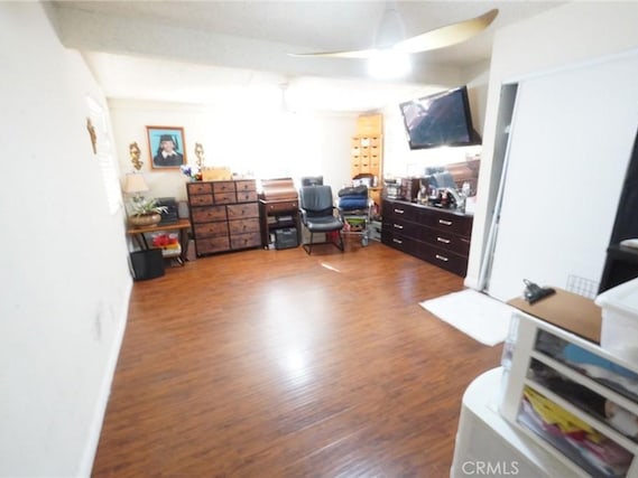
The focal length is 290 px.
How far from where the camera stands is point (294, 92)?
3.89 meters

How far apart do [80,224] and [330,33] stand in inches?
90.2

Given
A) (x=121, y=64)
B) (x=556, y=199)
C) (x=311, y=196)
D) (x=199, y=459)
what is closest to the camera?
(x=199, y=459)

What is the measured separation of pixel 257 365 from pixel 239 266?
6.87 ft

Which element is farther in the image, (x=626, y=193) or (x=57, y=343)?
(x=626, y=193)

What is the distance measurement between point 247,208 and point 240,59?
231cm

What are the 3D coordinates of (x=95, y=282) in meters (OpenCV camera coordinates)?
(-1.43, 0.28, 1.84)

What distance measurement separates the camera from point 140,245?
13.3ft

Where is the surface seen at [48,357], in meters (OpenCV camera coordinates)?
(-1.02, 0.45, 1.08)

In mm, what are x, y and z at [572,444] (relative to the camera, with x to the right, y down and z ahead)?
(798, 651, 935)

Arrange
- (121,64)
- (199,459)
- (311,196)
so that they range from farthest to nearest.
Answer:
(311,196) > (121,64) > (199,459)

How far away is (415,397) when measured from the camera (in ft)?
5.65

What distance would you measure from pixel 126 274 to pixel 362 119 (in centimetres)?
432

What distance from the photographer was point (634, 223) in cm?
148

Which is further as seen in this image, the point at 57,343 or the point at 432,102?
the point at 432,102

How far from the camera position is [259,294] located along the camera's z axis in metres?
3.08

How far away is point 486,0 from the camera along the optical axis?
1987mm

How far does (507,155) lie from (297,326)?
93.2 inches

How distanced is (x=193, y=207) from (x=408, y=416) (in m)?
3.68

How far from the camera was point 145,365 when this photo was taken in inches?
79.4

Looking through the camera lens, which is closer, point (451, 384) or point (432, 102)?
point (451, 384)

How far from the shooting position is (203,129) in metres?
4.45

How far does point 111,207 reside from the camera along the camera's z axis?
2.86 meters
